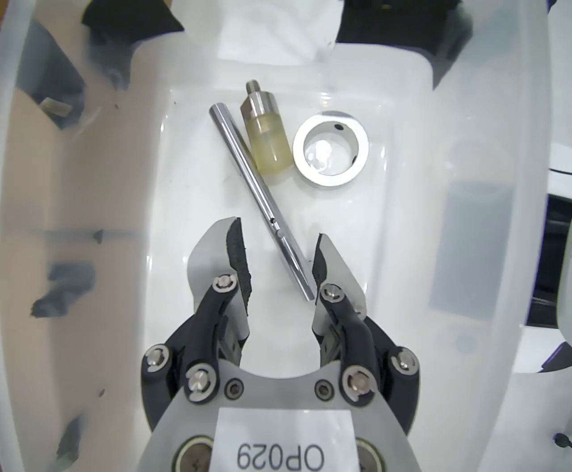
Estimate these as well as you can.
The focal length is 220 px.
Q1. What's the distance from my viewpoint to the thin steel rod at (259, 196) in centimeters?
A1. It's roughly 15.0 cm from the lens.

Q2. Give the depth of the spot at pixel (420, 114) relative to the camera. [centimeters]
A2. 14.3 cm or so.

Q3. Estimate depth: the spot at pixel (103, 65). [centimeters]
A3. Maybe 11.0 cm.

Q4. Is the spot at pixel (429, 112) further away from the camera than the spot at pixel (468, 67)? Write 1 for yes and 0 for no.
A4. 1

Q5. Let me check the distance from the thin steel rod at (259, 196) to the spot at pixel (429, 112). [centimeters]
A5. The distance is about 13.1 cm.

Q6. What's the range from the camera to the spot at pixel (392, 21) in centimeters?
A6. 9.1 cm or so.

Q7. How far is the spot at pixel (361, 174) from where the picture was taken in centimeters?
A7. About 15.2 cm from the camera.

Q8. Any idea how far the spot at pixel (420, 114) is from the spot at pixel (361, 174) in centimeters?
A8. Estimated: 5.8 cm.

